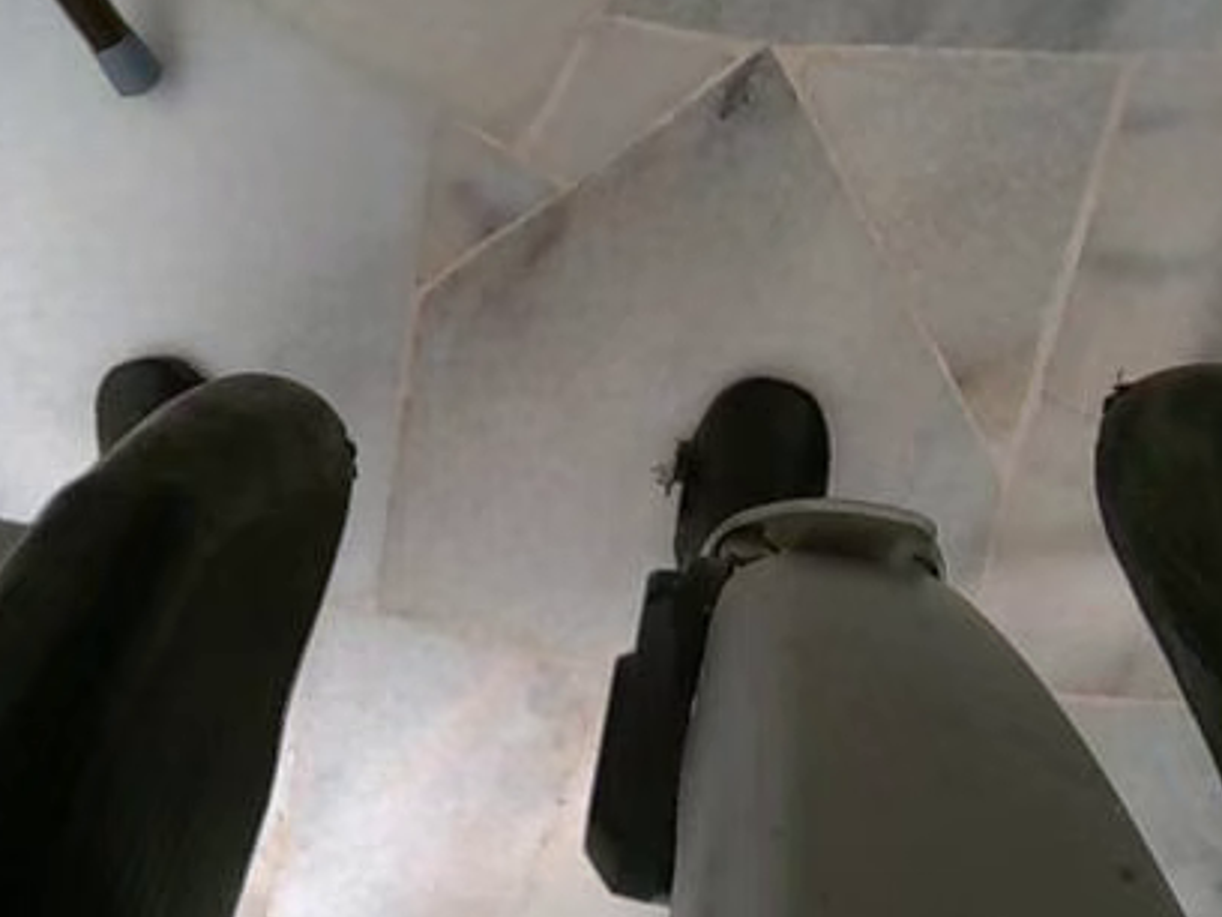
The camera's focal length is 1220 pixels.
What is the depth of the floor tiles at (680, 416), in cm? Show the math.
Physical size: about 29.7 cm
Endpoints: (382, 579), (902, 295)
Apparent size = sqrt((902 - 382)^2 + (579 - 295)^2) = 592 px
Depth = focal length * physical size / apparent size = 1220 * 29.7 / 592 = 61.2 cm
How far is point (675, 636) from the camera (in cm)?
26.3
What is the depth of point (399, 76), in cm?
58.3
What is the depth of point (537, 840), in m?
0.66
